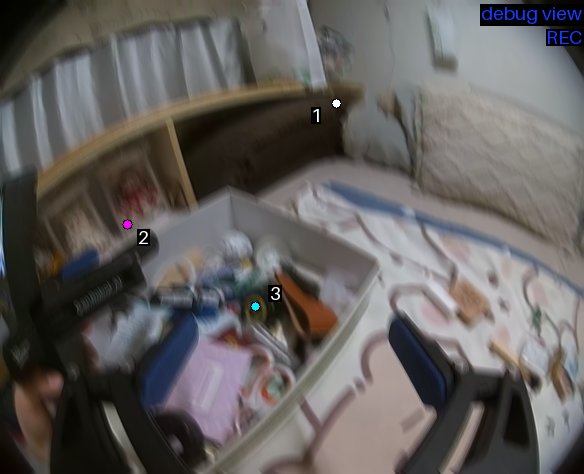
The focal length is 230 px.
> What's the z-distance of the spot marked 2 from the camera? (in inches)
The z-distance from the camera to the spot marked 2 is 18.7 in.
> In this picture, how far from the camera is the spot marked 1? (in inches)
The spot marked 1 sits 26.4 in from the camera.
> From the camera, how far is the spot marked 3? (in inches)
The estimated depth of the spot marked 3 from the camera is 9.6 in.
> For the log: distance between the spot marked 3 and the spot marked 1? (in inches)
Straight-line distance, the spot marked 3 to the spot marked 1: 29.7 in.
